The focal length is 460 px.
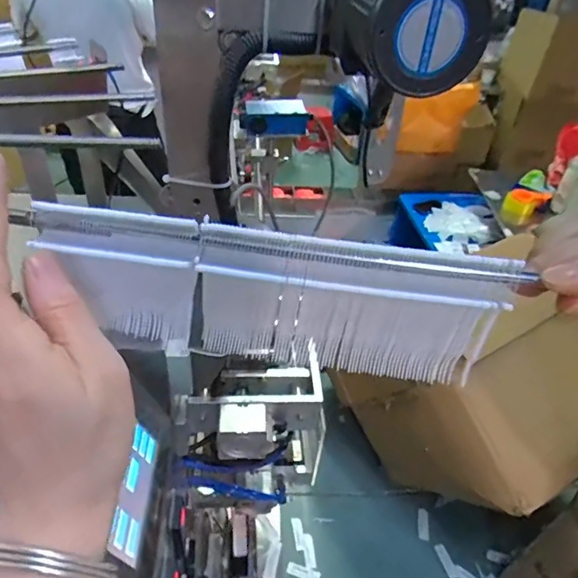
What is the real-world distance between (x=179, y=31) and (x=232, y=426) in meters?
0.532

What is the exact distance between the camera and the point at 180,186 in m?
0.462

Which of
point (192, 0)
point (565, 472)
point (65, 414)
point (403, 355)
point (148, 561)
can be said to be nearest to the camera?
point (65, 414)

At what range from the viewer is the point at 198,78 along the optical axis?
392 mm

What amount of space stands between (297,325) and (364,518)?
1.339 m

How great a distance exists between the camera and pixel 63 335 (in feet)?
0.629

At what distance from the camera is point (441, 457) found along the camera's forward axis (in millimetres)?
1090

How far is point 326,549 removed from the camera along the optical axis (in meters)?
1.317

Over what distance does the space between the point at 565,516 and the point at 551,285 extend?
3.858 feet

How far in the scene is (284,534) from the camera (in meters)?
1.321

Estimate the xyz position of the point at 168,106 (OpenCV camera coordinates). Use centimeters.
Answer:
(-10.8, -16.3, 41.2)

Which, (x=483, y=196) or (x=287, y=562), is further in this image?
(x=483, y=196)

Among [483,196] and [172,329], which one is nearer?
[172,329]

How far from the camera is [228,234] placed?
8.49 inches

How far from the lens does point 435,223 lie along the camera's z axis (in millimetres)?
1972

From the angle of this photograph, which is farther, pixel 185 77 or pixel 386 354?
pixel 185 77

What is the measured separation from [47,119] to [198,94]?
23.5 cm

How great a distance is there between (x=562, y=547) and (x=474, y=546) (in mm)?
299

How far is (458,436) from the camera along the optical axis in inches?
41.92

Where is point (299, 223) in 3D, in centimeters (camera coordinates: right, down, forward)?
(4.7, -29.6, 207.4)

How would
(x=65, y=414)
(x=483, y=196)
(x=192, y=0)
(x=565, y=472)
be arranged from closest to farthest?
(x=65, y=414) < (x=192, y=0) < (x=565, y=472) < (x=483, y=196)

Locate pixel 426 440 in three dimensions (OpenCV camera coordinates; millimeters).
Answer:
(331, 365, 1109)

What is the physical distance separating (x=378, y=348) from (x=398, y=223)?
2.072m
